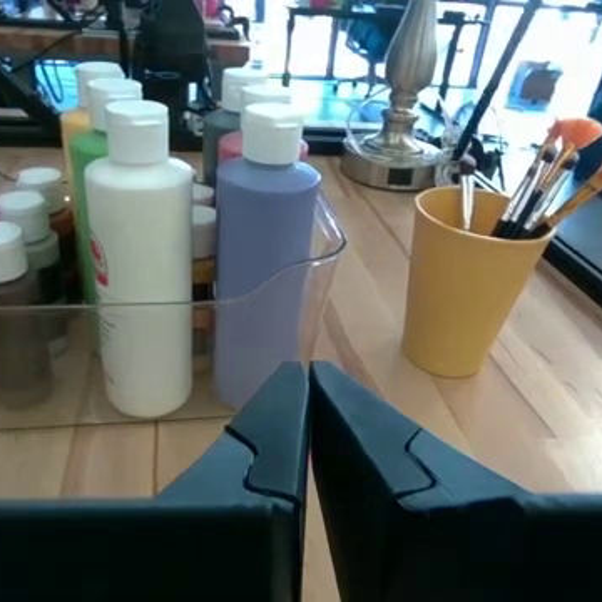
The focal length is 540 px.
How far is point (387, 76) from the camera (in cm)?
63.6
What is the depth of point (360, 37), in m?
4.432
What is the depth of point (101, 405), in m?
0.291
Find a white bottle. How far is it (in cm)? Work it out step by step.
Location: (137, 181)
Edges: (94, 259), (189, 259)
Apparent size = 189 - 94 = 95 px
Actual size: about 4.4 cm
Depth = focal length * actual size / apparent size = 540 * 4.4 / 95 = 25.0 cm
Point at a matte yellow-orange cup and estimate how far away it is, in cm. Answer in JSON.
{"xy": [472, 268], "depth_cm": 30.2}
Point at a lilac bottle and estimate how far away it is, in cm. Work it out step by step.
Location: (266, 183)
Edges: (218, 252), (305, 259)
Apparent size = sqrt((305 - 218)^2 + (259 - 252)^2) = 87 px
Actual size: about 4.2 cm
Depth = focal length * actual size / apparent size = 540 * 4.2 / 87 = 26.1 cm
